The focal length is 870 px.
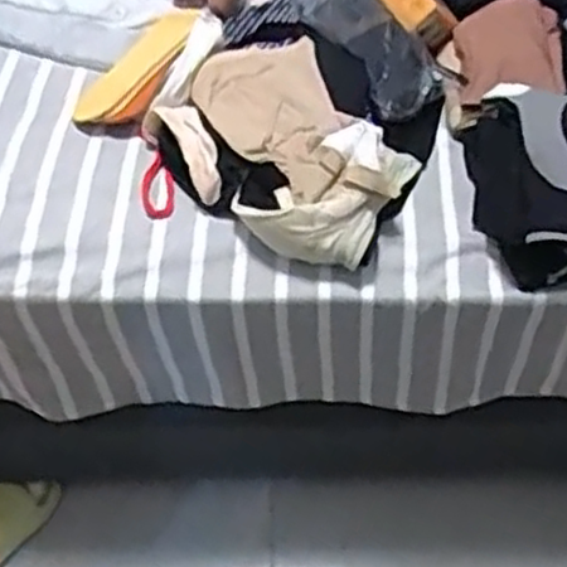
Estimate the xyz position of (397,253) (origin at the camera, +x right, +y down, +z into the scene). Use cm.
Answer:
(11.9, -3.1, 89.7)

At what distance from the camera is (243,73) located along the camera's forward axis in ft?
3.267

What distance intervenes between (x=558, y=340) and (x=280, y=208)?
339mm

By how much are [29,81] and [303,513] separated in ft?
2.180

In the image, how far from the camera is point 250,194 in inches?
36.06

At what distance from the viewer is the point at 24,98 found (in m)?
1.062

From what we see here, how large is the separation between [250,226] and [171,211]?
4.15 inches

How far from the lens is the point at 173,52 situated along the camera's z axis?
3.388ft

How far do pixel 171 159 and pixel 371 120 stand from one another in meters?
0.226

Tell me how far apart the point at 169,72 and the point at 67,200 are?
0.194 meters

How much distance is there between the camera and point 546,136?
0.872 metres

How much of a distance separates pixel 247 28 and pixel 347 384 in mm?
477

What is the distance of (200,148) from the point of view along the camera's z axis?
0.949 meters

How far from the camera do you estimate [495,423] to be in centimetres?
108.4

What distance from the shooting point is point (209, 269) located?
0.892 m

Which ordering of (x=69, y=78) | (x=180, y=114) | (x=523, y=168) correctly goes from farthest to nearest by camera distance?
(x=69, y=78)
(x=180, y=114)
(x=523, y=168)

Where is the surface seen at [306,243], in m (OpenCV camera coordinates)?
(0.024, -0.040, 0.865)

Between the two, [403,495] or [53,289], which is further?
[403,495]

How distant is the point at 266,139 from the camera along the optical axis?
3.052 feet

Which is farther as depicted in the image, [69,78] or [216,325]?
[69,78]

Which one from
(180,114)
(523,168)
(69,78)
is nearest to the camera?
(523,168)

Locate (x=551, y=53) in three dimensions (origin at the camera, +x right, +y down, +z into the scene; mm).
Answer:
(319, -274, 1011)

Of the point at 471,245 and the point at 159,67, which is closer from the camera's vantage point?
the point at 471,245
